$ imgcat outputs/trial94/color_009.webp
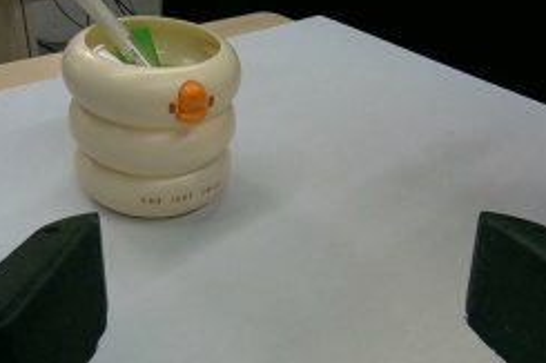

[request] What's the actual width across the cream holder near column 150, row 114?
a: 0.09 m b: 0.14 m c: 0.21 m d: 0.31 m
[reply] a
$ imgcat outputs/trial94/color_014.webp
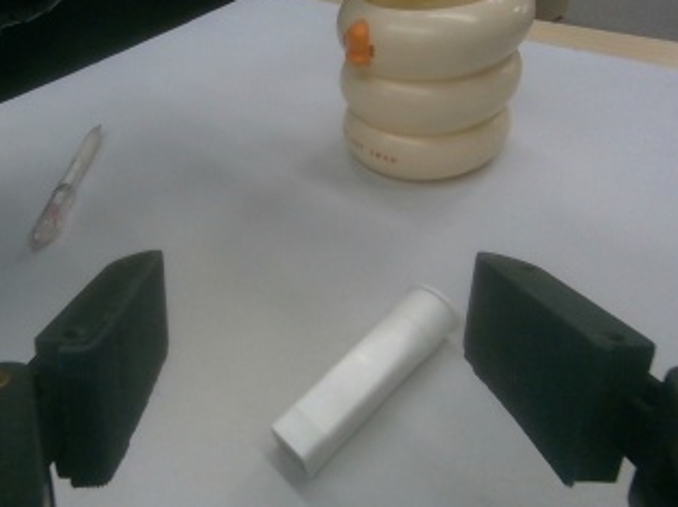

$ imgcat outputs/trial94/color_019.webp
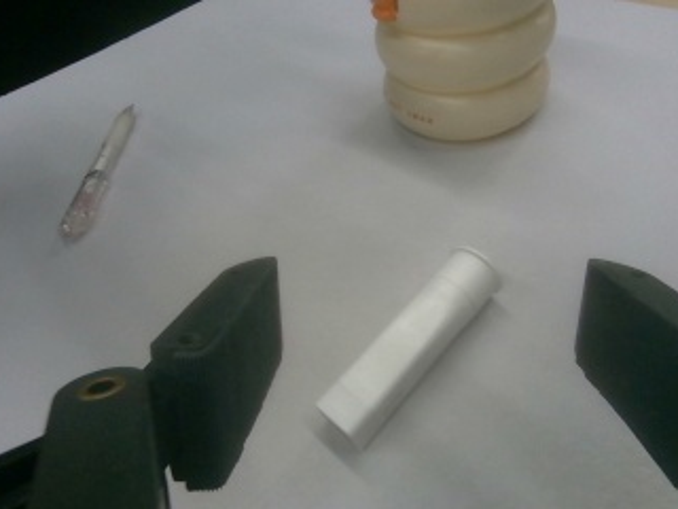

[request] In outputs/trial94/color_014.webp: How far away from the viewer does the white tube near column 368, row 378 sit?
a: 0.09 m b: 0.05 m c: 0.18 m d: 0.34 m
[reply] c
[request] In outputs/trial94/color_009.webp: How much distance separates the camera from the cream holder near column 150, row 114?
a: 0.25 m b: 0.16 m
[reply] a
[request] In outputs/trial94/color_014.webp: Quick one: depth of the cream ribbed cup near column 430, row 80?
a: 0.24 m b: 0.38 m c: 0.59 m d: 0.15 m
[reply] a
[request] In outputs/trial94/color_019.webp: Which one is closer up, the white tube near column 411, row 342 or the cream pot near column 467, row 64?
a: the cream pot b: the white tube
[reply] b
